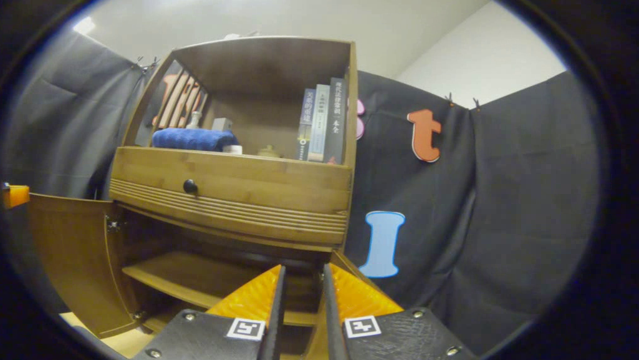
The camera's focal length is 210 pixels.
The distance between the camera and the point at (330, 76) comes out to 55.0 cm.
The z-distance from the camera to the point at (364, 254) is 67.6 cm.
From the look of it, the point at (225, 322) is 5.8 cm from the camera.
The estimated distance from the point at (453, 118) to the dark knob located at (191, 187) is 109.4 cm.
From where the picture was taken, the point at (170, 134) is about 31.3 cm away.
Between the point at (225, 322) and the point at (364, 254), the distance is 69.5 cm.
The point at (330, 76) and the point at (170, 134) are 49.0 cm apart.
